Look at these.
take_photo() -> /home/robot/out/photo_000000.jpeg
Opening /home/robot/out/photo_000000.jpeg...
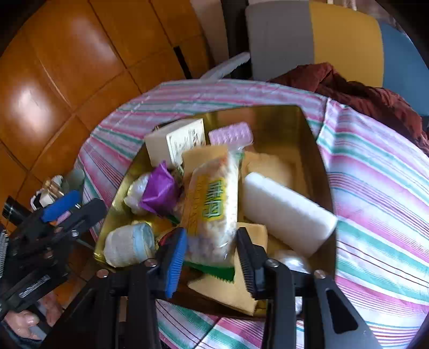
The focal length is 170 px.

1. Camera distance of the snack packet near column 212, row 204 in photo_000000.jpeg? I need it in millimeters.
124 millimetres
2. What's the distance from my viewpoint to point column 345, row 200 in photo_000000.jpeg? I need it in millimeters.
164 millimetres
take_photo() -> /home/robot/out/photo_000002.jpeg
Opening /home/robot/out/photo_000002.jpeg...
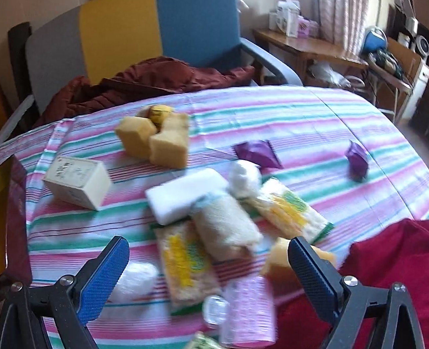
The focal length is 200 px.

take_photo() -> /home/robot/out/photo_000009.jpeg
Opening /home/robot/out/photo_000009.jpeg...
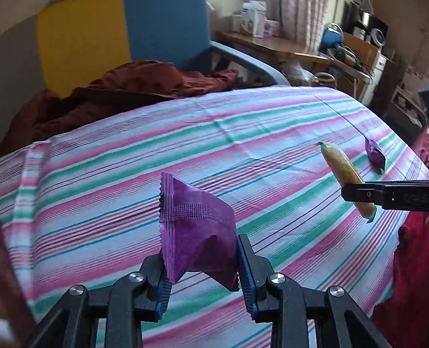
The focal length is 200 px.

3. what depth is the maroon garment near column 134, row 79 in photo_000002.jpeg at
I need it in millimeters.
509 millimetres
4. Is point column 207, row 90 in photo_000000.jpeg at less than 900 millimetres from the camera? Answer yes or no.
Yes
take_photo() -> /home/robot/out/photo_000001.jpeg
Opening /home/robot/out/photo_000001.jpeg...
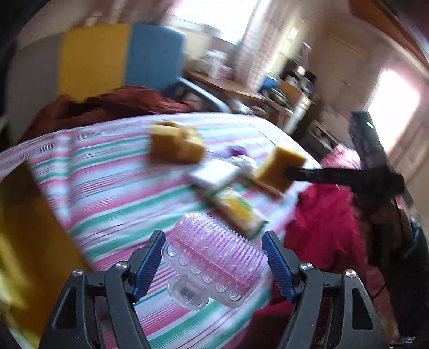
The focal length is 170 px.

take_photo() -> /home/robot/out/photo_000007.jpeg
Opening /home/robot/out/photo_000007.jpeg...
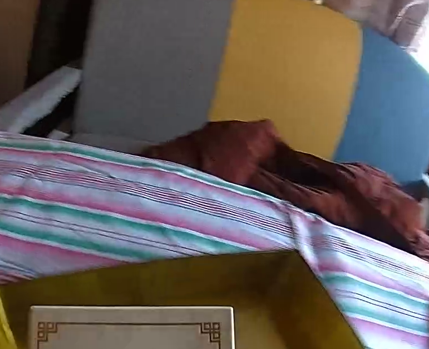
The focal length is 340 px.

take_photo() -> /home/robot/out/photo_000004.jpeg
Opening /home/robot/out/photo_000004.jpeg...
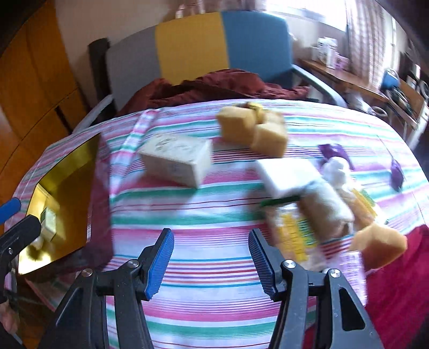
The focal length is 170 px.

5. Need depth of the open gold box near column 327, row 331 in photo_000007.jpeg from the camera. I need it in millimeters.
274 millimetres
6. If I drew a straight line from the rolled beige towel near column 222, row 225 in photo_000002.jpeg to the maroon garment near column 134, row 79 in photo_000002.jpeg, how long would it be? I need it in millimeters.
511 millimetres
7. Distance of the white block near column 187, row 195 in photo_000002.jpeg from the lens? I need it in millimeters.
236 millimetres
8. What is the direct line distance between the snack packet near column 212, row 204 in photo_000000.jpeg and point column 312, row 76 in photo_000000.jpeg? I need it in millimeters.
510 millimetres
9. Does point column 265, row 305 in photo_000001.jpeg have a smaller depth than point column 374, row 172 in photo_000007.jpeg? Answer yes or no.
Yes
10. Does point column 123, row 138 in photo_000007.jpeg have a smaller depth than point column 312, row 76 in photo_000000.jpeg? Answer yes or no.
No
